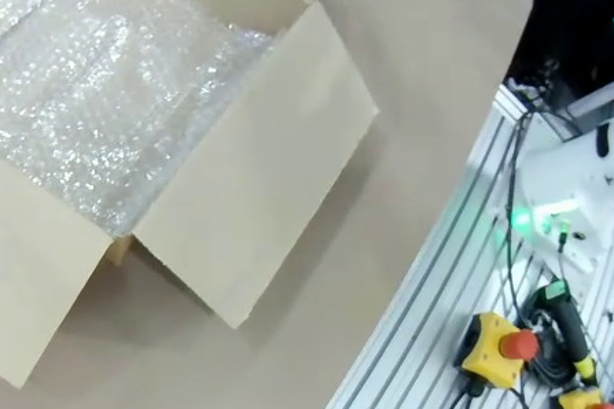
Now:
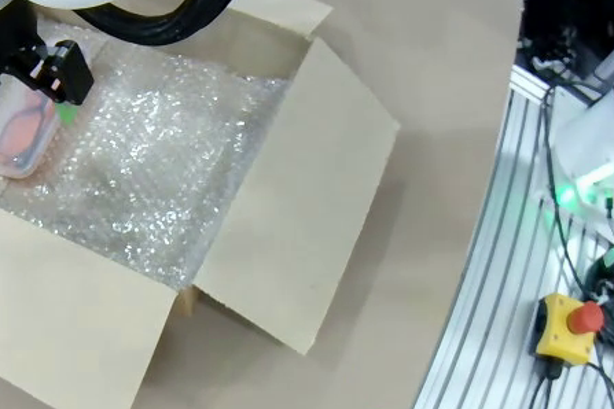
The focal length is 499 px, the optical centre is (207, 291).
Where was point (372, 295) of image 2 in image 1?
[314, 279]
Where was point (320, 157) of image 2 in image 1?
[293, 124]
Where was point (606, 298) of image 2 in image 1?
[540, 328]
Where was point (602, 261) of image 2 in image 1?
[543, 291]
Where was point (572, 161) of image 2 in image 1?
[535, 188]
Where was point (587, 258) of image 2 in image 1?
[529, 285]
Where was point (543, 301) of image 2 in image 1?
[477, 317]
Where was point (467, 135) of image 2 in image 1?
[442, 137]
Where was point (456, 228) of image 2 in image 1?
[412, 228]
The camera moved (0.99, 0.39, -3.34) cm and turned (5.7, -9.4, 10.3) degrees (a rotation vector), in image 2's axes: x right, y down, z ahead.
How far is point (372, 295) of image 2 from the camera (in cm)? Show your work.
Same point in image 1: (314, 279)
Lens distortion: too large to triangulate
Depth by eye ≈ 44.1 cm
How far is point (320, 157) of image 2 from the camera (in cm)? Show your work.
Same point in image 1: (293, 124)
Lens distortion: too large to triangulate
Depth by eye ≈ 38.3 cm
